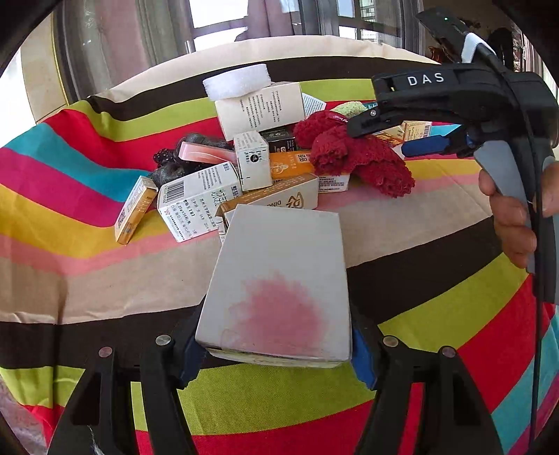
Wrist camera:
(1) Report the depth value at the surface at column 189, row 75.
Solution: 23.7 centimetres
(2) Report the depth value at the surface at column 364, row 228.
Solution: 16.0 centimetres
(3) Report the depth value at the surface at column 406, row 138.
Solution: 22.9 centimetres
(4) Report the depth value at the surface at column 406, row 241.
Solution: 14.7 centimetres
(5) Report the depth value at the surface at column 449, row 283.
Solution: 11.7 centimetres
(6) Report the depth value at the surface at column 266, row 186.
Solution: 15.6 centimetres
